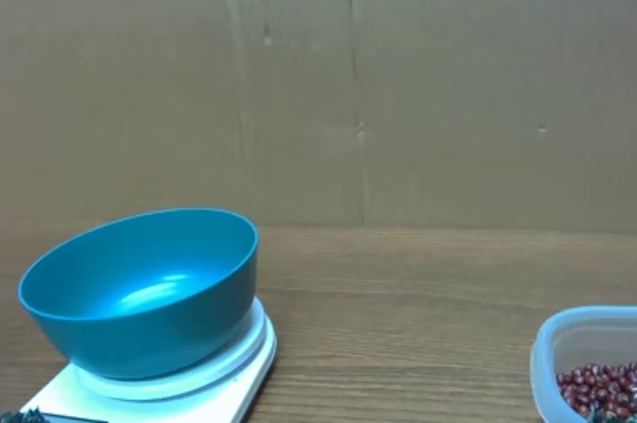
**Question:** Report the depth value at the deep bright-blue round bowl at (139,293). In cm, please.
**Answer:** It's 45.5 centimetres away.

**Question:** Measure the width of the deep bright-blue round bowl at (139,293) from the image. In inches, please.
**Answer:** I'd put it at 5.4 inches.

